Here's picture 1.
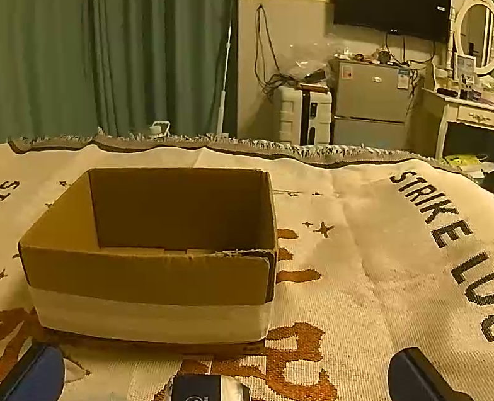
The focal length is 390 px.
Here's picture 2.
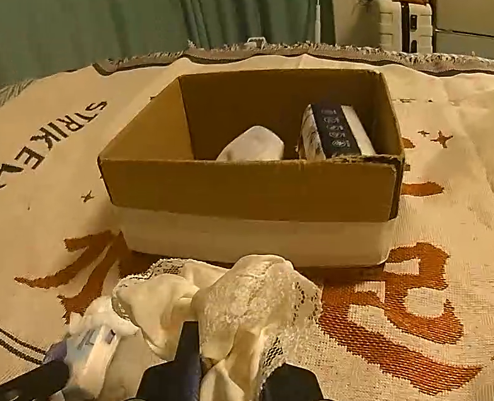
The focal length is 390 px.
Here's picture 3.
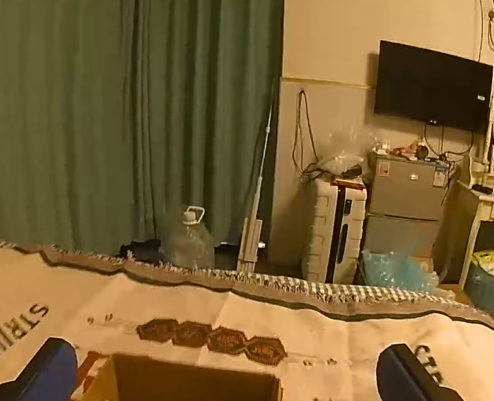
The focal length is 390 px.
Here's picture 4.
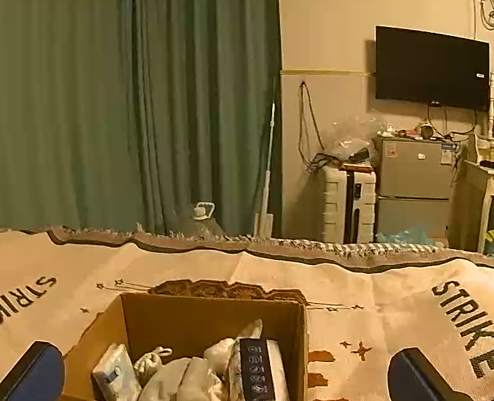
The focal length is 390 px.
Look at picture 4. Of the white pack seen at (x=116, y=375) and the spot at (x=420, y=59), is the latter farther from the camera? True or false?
true
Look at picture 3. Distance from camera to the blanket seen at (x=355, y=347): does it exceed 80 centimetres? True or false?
false
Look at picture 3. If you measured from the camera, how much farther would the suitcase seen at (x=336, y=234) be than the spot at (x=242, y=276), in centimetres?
110
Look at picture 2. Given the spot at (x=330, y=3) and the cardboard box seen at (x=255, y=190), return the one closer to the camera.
cardboard box seen at (x=255, y=190)
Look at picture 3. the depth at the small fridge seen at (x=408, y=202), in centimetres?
188
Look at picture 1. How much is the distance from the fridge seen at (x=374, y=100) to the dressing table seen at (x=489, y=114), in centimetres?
67
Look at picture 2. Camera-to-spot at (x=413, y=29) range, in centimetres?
157
